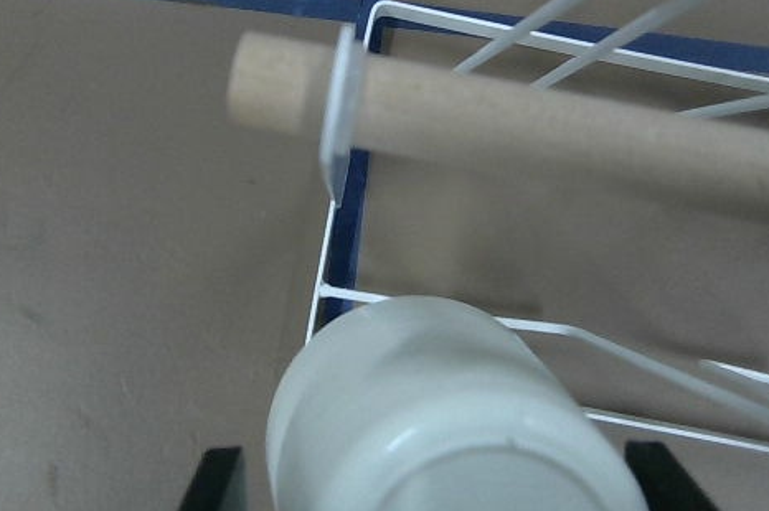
Q: Does the wooden dowel at pixel (537, 124) lie closer than 40 mm to the tips of the claw?
[1] Yes
[2] No
A: [2] No
